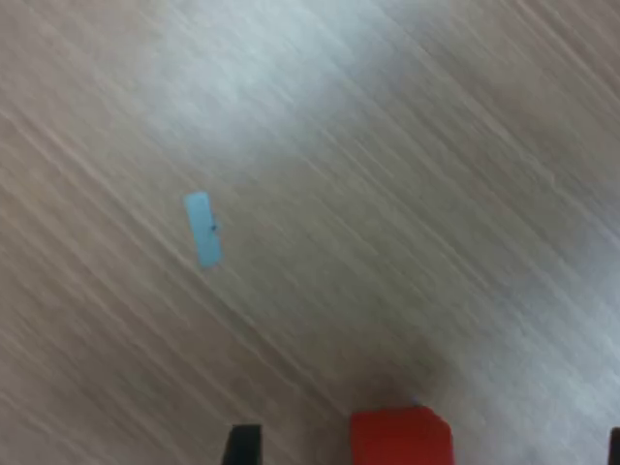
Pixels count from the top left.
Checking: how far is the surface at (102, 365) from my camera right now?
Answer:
0.185 metres
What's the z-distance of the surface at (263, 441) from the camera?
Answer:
0.189 metres
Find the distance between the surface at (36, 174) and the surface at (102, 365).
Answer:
0.062 metres
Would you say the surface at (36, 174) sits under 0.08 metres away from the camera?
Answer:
No
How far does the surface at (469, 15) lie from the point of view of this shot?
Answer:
0.200 metres
